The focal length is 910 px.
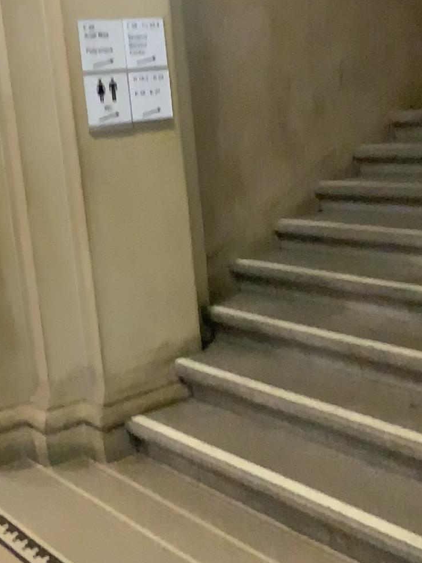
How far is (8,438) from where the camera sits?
393 centimetres

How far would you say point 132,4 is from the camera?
12.4 ft

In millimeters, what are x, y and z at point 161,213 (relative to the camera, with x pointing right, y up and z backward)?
(-221, 306, -4062)

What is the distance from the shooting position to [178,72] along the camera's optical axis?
165 inches

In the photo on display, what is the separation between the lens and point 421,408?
3228mm

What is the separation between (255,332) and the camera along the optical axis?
4150mm

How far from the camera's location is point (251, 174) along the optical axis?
15.4 ft

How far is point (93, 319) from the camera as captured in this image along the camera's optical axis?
3.90 metres

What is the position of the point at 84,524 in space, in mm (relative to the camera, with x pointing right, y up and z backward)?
(-455, -873, -3293)

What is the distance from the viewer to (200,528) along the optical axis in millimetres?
3197

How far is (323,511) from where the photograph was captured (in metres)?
2.95

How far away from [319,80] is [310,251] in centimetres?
105

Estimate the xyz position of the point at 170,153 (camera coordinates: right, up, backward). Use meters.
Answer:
(-0.18, 0.58, -4.07)
